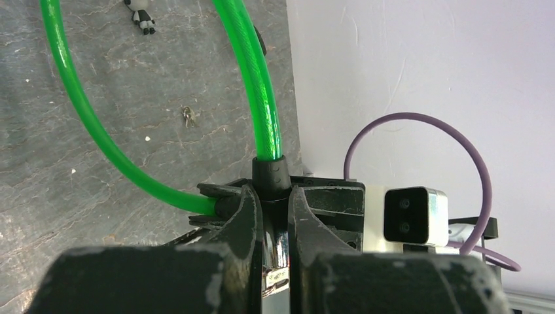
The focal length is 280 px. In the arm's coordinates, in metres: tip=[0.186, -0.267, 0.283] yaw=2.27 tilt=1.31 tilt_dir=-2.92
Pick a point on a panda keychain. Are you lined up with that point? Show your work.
Panda keychain: at (145, 23)
Spot straight below the gripper: (222, 194)
Gap right in the picture ≈ 0.076 m, after correcting for the viewing angle (in raw pixels, the point is left of the landing spot)
Gap up in the picture ≈ 0.225 m
Picture right, in the arm's axes = (cos(yaw), sin(yaw)) = (cos(2.27), sin(2.27)) = (-0.644, 0.765)
Picture up, in the arm's axes = (-sin(yaw), cos(yaw)) = (-0.765, -0.644)
Move = gap right · picture right + gap up · picture up = 0.076 · (-0.644, 0.765) + 0.225 · (-0.765, -0.644) = (-0.221, -0.087) m
Goal = tip + move = (0.186, -0.267) + (-0.221, -0.087) = (-0.035, -0.354) m
Length of the move = √((-0.221)² + (-0.087)²) = 0.238 m
Lined up (within 0.02 m)? 0.238 ≥ 0.02, so no
